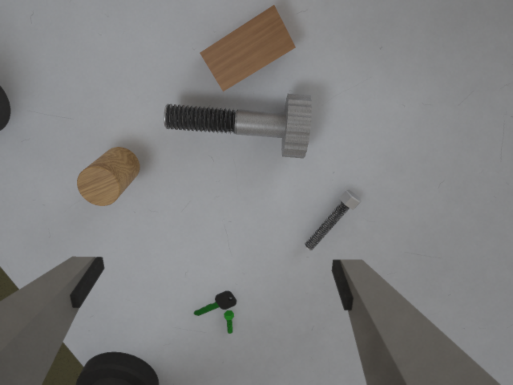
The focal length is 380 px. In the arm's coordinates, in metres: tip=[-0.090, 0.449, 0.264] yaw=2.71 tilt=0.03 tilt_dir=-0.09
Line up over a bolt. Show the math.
Bolt: pixel (250, 122)
Where the gripper would land: (247, 120)
Error right in the image ≈ 0.003 m
Error up in the image ≈ -0.001 m
Image right, in the arm's axes = (cos(yaw), sin(yaw)) = (cos(2.71), sin(2.71)) = (-0.908, 0.418)
Image up, in the arm's axes = (-sin(yaw), cos(yaw)) = (-0.418, -0.908)
Move = error right × image right + error up × image up = 0.003 × (-0.908, 0.418) + (-0.001) × (-0.418, -0.908) = (-0.002, 0.002) m
Target = tip + move = (-0.090, 0.449) + (-0.002, 0.002) = (-0.092, 0.451) m
Length of the move = √((-0.002)² + 0.002²) = 0.003 m
Lined up before the move (within 0.02 m)? 0.003 < 0.02, so yes
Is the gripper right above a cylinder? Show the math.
Cylinder: pixel (108, 176)
Where the gripper would land: (247, 120)
Error right in the image ≈ -0.102 m
Error up in the image ≈ -0.041 m
Image right, in the arm's axes = (cos(yaw), sin(yaw)) = (cos(2.71), sin(2.71)) = (-0.908, 0.418)
Image up, in the arm's axes = (-sin(yaw), cos(yaw)) = (-0.418, -0.908)
Move = error right × image right + error up × image up = -0.102 × (-0.908, 0.418) + (-0.041) × (-0.418, -0.908) = (0.110, -0.005) m
Target = tip + move = (-0.090, 0.449) + (0.110, -0.005) = (0.020, 0.444) m
Length of the move = √(0.110² + (-0.005)²) = 0.110 m
Lined up (within 0.02 m)? 0.110 ≥ 0.02, so no
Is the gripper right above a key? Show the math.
Key: pixel (219, 302)
Where the gripper would land: (247, 120)
Error right in the image ≈ -0.029 m
Error up in the image ≈ -0.197 m
Image right, in the arm's axes = (cos(yaw), sin(yaw)) = (cos(2.71), sin(2.71)) = (-0.908, 0.418)
Image up, in the arm's axes = (-sin(yaw), cos(yaw)) = (-0.418, -0.908)
Move = error right × image right + error up × image up = -0.029 × (-0.908, 0.418) + (-0.197) × (-0.418, -0.908) = (0.109, 0.167) m
Target = tip + move = (-0.090, 0.449) + (0.109, 0.167) = (0.019, 0.616) m
Length of the move = √(0.109² + 0.167²) = 0.199 m
Lined up (within 0.02 m)? 0.199 ≥ 0.02, so no
